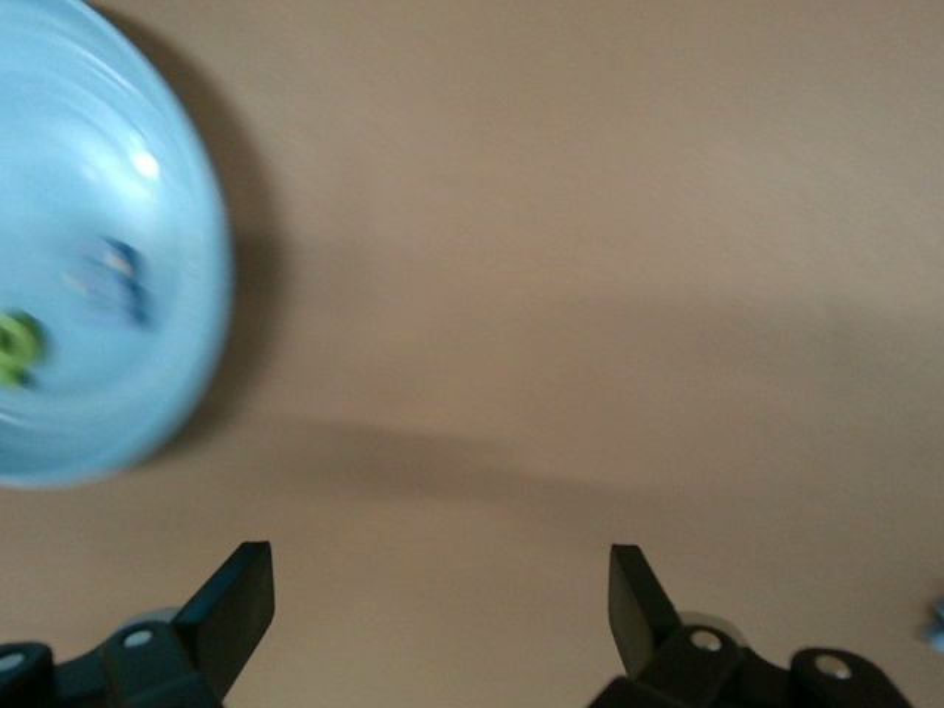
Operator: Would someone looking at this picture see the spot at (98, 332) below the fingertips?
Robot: No
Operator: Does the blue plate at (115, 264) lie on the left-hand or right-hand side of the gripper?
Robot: Left
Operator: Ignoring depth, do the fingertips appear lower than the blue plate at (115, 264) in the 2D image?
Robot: Yes
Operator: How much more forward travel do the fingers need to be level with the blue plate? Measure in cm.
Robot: Approximately 8.3 centimetres
